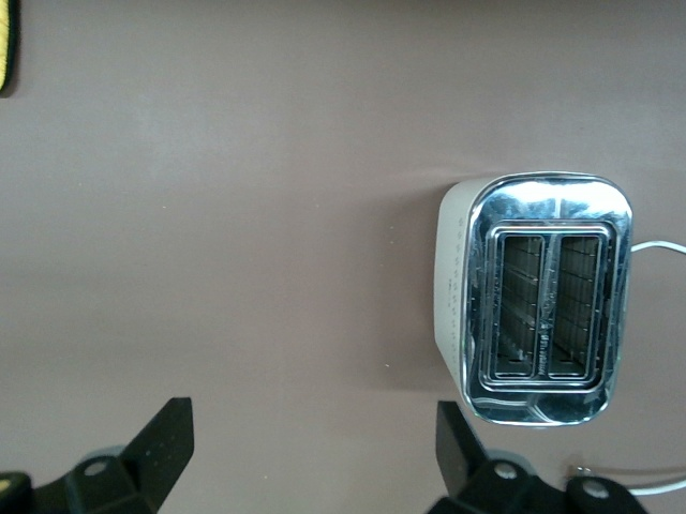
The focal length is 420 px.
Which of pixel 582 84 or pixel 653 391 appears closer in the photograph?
pixel 582 84

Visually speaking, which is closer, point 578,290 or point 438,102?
point 578,290

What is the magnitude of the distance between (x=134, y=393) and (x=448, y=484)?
0.604 metres

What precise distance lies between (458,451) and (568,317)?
1.194 ft

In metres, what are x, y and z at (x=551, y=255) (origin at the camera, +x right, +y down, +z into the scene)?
(0.189, -0.003, 0.380)

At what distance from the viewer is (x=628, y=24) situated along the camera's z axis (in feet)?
1.678

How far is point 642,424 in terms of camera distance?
591 mm

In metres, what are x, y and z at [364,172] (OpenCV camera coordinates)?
(0.025, -0.114, 0.550)

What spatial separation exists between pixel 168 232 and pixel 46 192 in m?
0.180

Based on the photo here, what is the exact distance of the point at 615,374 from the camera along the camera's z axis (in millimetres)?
399

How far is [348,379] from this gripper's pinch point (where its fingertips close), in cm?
44.7

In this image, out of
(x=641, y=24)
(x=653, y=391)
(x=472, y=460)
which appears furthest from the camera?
(x=653, y=391)

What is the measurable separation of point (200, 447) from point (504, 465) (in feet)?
2.040

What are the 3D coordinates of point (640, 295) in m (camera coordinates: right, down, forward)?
(0.403, 0.050, 0.562)

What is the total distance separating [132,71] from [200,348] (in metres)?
0.388

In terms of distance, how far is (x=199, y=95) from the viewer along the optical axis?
543 millimetres

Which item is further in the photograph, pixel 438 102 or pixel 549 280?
pixel 438 102

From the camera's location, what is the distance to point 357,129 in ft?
1.777

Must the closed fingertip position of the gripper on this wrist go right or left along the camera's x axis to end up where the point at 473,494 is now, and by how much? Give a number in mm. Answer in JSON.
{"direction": "right", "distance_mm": 41}

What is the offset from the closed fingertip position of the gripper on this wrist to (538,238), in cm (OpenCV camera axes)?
(19.1, -7.9, 22.2)

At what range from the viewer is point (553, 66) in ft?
1.711

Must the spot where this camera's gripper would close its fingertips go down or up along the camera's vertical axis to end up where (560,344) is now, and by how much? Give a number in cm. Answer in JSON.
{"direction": "down", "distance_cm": 3.2}

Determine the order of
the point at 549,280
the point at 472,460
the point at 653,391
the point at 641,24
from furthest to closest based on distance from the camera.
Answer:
the point at 653,391
the point at 641,24
the point at 549,280
the point at 472,460

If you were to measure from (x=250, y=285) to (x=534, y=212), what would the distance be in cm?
37.6

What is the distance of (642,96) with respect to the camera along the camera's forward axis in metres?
0.523

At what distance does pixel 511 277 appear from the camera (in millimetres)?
449

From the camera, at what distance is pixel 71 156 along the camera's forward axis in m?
0.562
